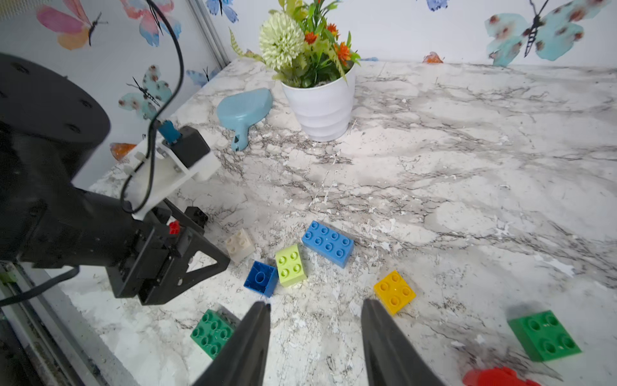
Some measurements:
Query: Which of point (104, 39) and point (114, 222) is at the front, depth-wise?
1: point (114, 222) 2: point (104, 39)
Result: 1
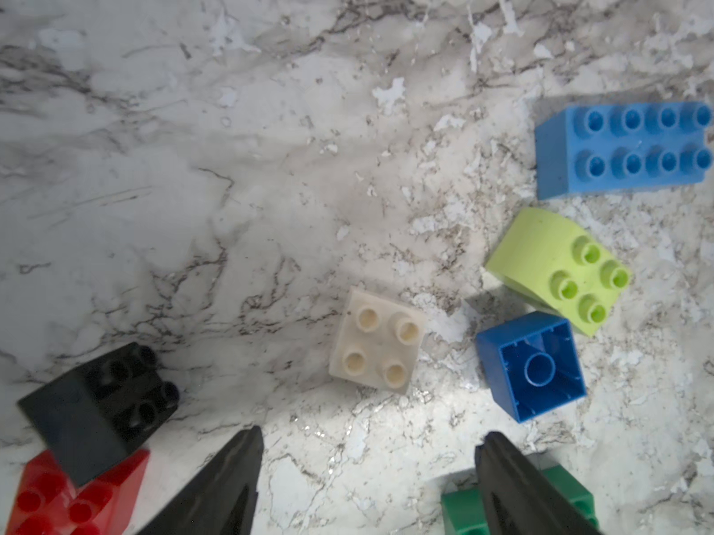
Query: Which of point (177, 173) and point (608, 355) is at the front, depth-wise?
1: point (177, 173) 2: point (608, 355)
Result: 1
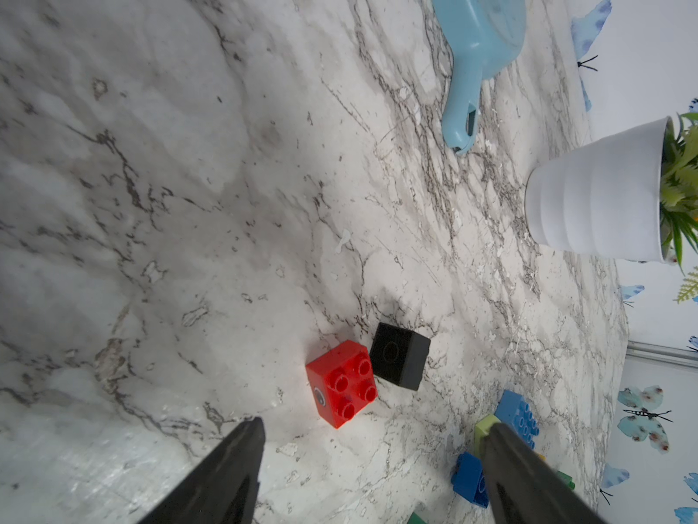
Query: Which of point (411, 282) and point (540, 478) is at the front, depth-wise?
1: point (411, 282) 2: point (540, 478)
Result: 2
